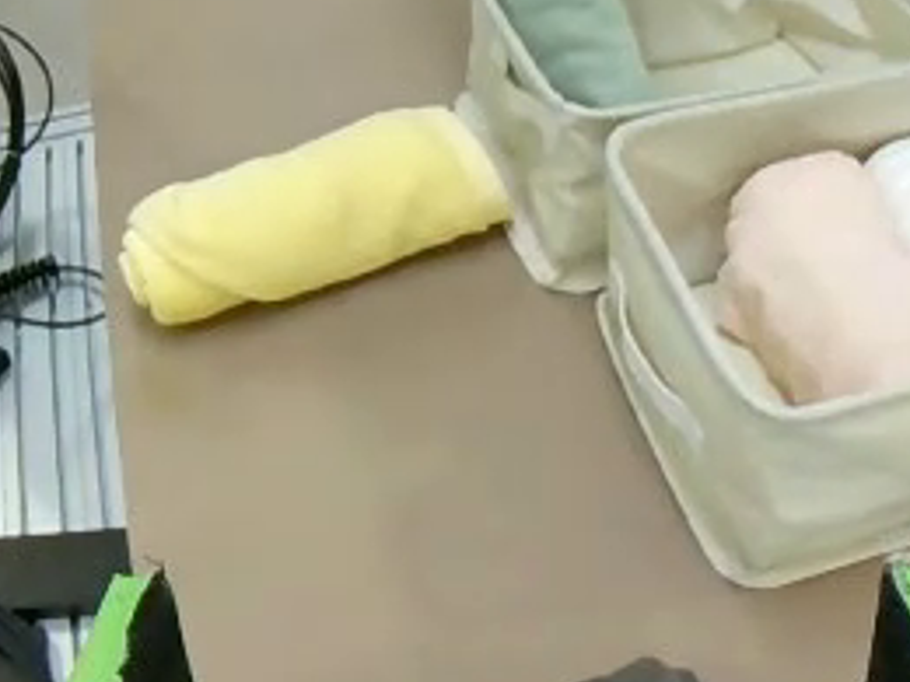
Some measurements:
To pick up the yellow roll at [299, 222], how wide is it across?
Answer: 0.084 metres
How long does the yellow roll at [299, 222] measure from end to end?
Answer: 0.229 metres
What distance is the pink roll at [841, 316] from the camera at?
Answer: 0.644 metres
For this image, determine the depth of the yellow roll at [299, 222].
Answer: 0.732 metres
